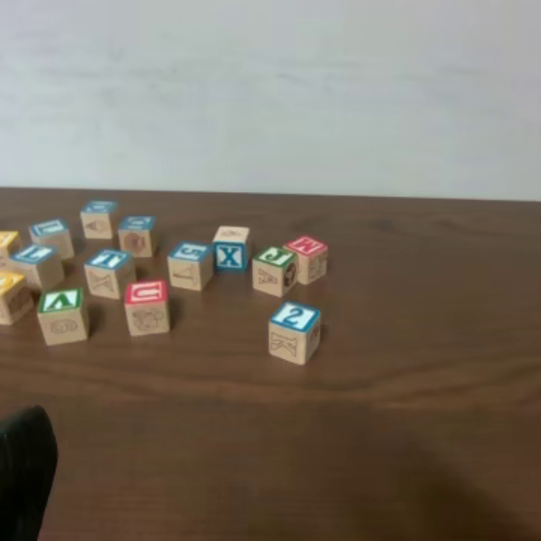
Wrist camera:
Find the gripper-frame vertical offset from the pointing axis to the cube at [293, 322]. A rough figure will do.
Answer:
down 0.11 m
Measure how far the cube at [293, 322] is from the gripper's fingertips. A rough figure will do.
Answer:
about 0.25 m
